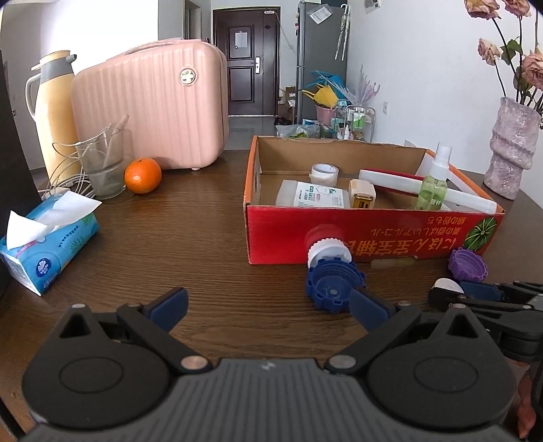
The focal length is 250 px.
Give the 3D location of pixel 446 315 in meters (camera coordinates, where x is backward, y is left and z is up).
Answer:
(-0.075, -0.067, -0.034)

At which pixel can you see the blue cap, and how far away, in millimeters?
(334, 285), 223 millimeters

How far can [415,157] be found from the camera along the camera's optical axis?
0.421 metres

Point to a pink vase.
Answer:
[509, 149]

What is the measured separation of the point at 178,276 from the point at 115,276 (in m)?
0.077

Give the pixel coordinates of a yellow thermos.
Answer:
[54, 112]

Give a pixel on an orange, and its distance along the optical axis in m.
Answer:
(142, 176), 0.364 m

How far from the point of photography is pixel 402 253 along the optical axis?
255 mm

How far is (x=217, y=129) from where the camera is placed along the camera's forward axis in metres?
0.415

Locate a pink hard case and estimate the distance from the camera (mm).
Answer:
(152, 105), 366 mm

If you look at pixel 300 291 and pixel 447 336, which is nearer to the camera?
pixel 447 336

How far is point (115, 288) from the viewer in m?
0.226

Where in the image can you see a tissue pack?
(44, 245)

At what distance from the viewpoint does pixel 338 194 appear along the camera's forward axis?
0.298 metres

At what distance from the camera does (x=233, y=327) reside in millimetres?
200

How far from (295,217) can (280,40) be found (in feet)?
15.490

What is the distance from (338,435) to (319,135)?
2.711m

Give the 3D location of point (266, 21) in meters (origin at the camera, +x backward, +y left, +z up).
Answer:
(-3.412, 0.047, 3.616)

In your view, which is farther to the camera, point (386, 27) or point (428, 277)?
point (386, 27)

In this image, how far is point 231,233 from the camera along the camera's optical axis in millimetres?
306

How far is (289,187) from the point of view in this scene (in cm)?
30.3

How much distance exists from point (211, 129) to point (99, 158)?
20.1 cm

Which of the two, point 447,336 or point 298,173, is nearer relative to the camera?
point 447,336
